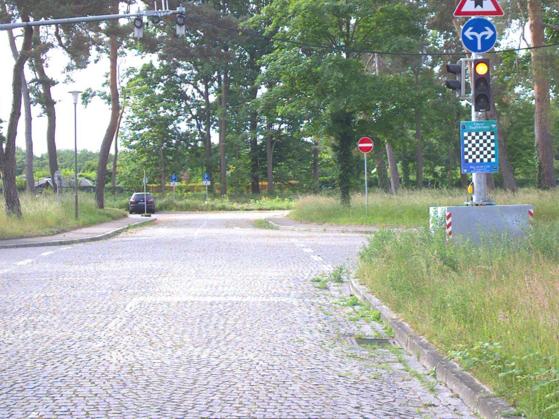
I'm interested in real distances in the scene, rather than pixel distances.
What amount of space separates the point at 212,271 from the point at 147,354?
10530 millimetres

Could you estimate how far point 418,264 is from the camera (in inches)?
631

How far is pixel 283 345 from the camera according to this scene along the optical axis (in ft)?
38.2

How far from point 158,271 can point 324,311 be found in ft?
23.6

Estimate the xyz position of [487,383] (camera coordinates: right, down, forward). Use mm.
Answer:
(1603, 1332, 9269)

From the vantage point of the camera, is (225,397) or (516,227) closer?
(225,397)

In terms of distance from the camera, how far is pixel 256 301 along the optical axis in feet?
52.9

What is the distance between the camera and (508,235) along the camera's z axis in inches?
749

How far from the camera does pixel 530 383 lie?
7.57 metres

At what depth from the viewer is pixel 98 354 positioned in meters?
10.8

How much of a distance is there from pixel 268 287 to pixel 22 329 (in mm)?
5995

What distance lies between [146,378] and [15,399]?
1202 millimetres

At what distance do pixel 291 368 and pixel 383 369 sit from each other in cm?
87

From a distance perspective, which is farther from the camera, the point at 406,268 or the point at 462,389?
the point at 406,268

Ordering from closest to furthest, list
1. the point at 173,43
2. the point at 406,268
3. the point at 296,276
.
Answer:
the point at 406,268, the point at 296,276, the point at 173,43

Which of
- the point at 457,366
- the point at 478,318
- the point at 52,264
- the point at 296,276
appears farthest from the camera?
the point at 52,264

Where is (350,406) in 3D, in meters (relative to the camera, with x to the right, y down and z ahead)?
(0.51, 1.40, 8.57)

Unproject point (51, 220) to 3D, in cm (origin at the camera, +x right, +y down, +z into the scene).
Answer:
(-805, 39, 4221)

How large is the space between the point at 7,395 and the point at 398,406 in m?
2.86

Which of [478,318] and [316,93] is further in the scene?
[316,93]

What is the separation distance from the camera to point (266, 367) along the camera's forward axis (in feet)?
33.5

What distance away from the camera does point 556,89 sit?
142ft

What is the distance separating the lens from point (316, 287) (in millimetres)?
18564
